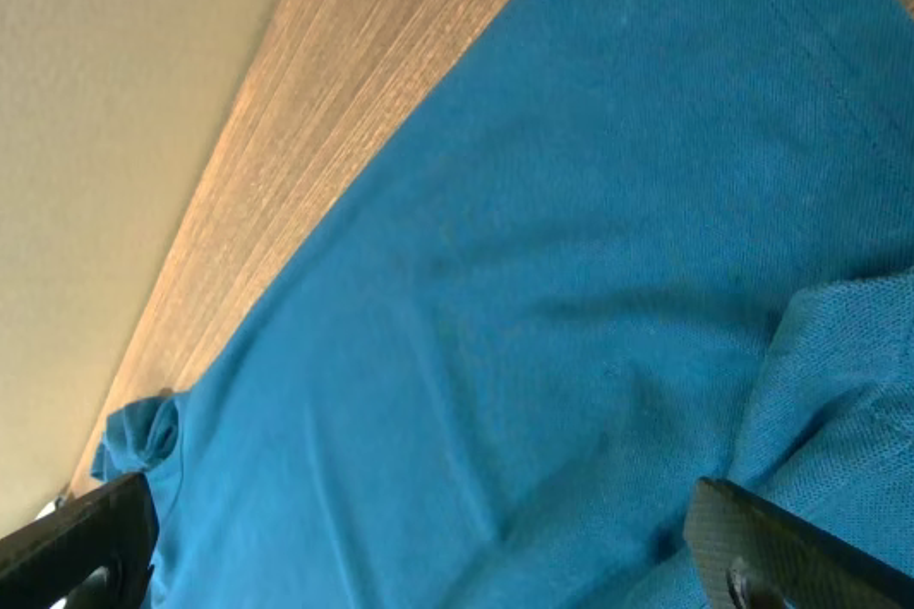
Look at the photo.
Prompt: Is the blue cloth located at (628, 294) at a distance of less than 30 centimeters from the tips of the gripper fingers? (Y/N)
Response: Y.

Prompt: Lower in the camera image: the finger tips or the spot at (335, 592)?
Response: The spot at (335, 592).

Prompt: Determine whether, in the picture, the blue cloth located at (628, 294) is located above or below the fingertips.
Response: Above.

